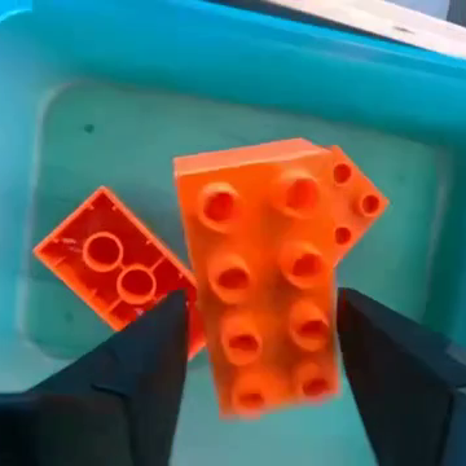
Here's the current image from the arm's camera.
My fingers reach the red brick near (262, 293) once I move 0 cm to the left, 1 cm up and 1 cm back.
